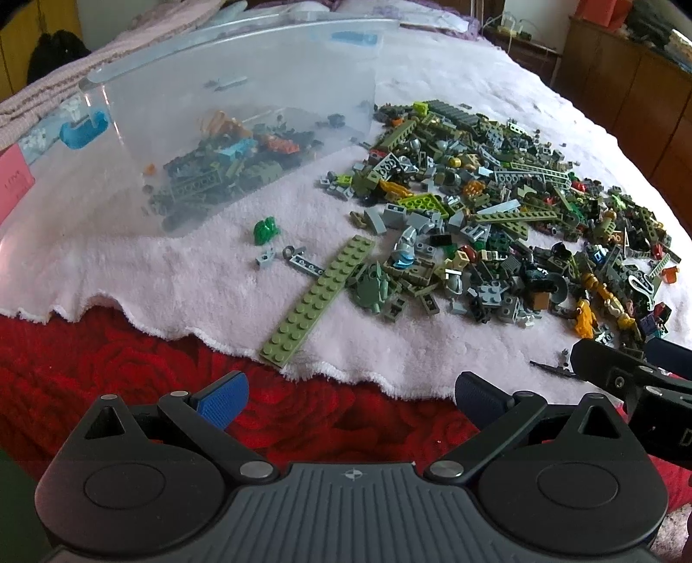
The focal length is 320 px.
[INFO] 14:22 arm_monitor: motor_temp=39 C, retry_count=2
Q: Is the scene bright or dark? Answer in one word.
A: Bright
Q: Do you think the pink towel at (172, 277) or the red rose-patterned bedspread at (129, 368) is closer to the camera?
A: The red rose-patterned bedspread is nearer.
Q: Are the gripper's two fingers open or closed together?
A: The gripper's fingers are open, with a gap between them.
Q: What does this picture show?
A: A black gripper is held over a bed where a large pile of small toy building bricks lies on a pale pink blanket beside a clear plastic bin.
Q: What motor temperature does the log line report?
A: The log line reports a motor temperature of 39 C.
